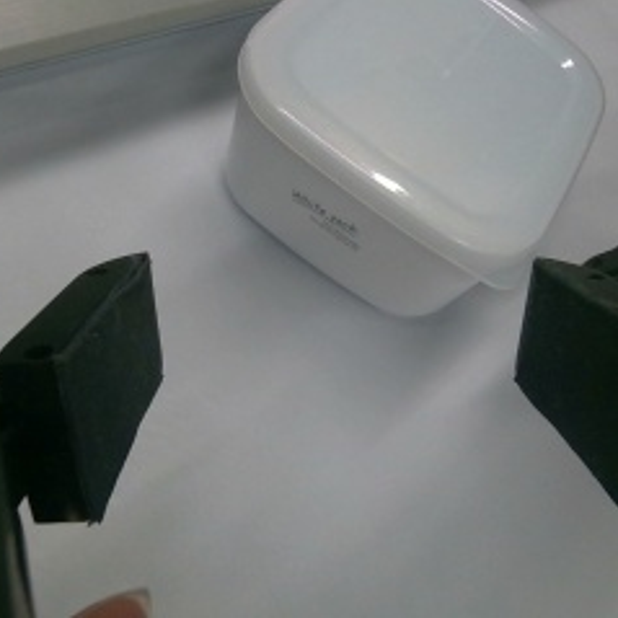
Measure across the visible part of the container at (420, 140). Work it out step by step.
True span ≈ 12.0 cm
Edge pixels: (228, 157), (583, 157)
Span in pixels = 583 - 228 = 355 px
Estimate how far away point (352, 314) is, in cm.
21.3
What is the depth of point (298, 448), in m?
0.18
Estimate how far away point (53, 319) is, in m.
0.08
